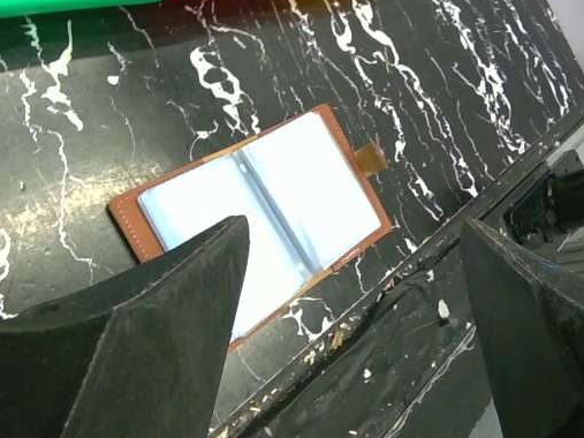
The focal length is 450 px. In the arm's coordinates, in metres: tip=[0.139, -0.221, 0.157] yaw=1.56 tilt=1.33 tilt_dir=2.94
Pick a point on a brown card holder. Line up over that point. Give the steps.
Brown card holder: at (365, 161)
Where the gripper would land: (196, 282)
Gap right in the image ≈ 0.101 m
Gap up in the image ≈ 0.093 m
Image right, in the arm's axes = (cos(yaw), sin(yaw)) = (cos(1.56), sin(1.56)) = (0.011, 1.000)
Image up, in the arm's axes = (-sin(yaw), cos(yaw)) = (-1.000, 0.011)
Move = gap right · image right + gap up · image up = 0.101 · (0.011, 1.000) + 0.093 · (-1.000, 0.011) = (-0.092, 0.102) m
New position = tip + move = (0.139, -0.221) + (-0.092, 0.102) = (0.047, -0.119) m
Length of the move = √((-0.092)² + 0.102²) = 0.137 m
Already lined up (within 0.02 m)? 0.137 ≥ 0.02, so no
